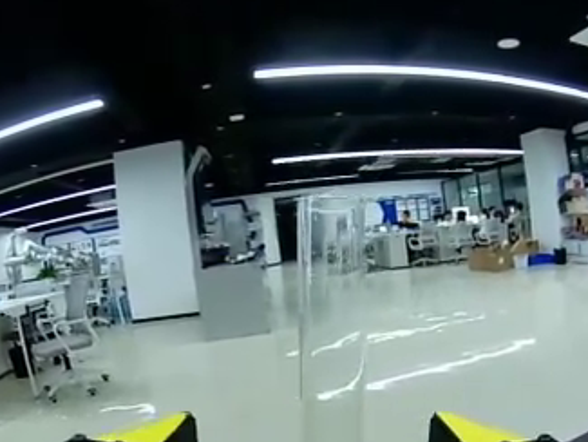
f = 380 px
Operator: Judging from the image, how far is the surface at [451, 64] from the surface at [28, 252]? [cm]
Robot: 522.0 cm
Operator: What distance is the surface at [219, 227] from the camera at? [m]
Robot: 5.591 m
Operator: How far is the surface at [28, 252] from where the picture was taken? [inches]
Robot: 145.1 in
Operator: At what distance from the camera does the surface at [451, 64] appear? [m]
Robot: 3.770 m
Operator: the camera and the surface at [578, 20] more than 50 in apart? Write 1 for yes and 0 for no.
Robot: 1
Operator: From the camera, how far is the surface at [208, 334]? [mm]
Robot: 3578 mm
